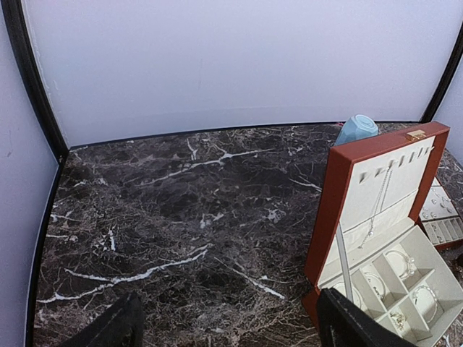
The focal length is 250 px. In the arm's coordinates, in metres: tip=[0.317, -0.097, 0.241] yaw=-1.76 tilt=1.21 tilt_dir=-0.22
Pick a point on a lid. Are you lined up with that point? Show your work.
Lid: pixel (378, 176)
Where the gripper would land if it went straight down: below the picture
Offset right in the picture ≈ 0.169 m
Offset up in the picture ≈ 0.137 m
Picture right, in the arm's axes = (cos(yaw), sin(yaw)) = (cos(-1.76), sin(-1.76)) = (-0.188, -0.982)
Picture up, in the arm's axes = (-sin(yaw), cos(yaw)) = (0.982, -0.188)
Move = offset right × picture right + offset up × picture up = 0.169 × (-0.188, -0.982) + 0.137 × (0.982, -0.188) = (0.103, -0.192) m
Goal = tip + move = (0.317, -0.097) + (0.103, -0.192) = (0.420, -0.289) m
Distance to move = √(0.103² + (-0.192)²) = 0.218 m
Lined up (within 0.02 m)? 0.218 ≥ 0.02, so no
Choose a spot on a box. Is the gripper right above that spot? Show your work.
Box: pixel (370, 246)
Where the gripper would land if it went straight down: below the picture
Offset right in the picture ≈ 0.213 m
Offset up in the picture ≈ 0.112 m
Picture right, in the arm's axes = (cos(yaw), sin(yaw)) = (cos(-1.76), sin(-1.76)) = (-0.188, -0.982)
Picture up, in the arm's axes = (-sin(yaw), cos(yaw)) = (0.982, -0.188)
Move = offset right × picture right + offset up × picture up = 0.213 × (-0.188, -0.982) + 0.112 × (0.982, -0.188) = (0.070, -0.230) m
Goal = tip + move = (0.317, -0.097) + (0.070, -0.230) = (0.387, -0.327) m
Distance to move = √(0.070² + (-0.230)²) = 0.240 m
Lined up (within 0.02 m)? 0.240 ≥ 0.02, so no
